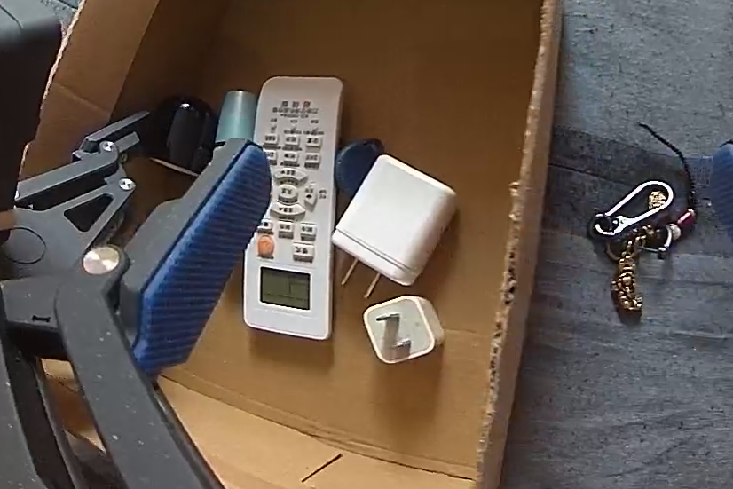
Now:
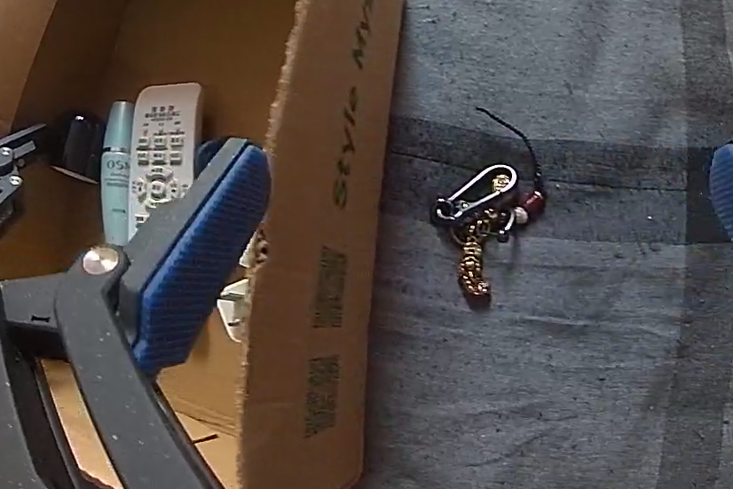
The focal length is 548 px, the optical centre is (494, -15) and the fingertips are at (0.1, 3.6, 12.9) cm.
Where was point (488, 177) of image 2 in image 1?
[644, 193]
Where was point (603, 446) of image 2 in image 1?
[732, 452]
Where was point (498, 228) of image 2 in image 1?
[657, 244]
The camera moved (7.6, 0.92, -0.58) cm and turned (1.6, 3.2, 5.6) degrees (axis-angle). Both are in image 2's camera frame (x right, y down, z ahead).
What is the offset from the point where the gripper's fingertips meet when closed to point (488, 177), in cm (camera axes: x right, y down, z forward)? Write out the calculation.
In image 1: (644, 193)
Lens distortion: too large to triangulate
Depth by eye: about 26.6 cm
Right of the camera: about -0.3 cm
Down from the camera: about 9.7 cm
From the fingertips = (right, down, depth) - fingertips = (-0.3, 9.7, 26.6) - (0.1, 3.6, 12.9) = (-0.4, 6.1, 13.7) cm
Would the fingertips close on that exact spot? no
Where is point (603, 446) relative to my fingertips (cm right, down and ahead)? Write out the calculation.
In image 1: (732, 452)
Lens distortion: too large to triangulate
Depth by eye: about 17.6 cm
Right of the camera: about 4.9 cm
Down from the camera: about 20.6 cm
From the fingertips = (right, down, depth) - fingertips = (4.9, 20.6, 17.6) - (0.1, 3.6, 12.9) = (4.8, 17.0, 4.7) cm
Would the fingertips close on that exact spot? no
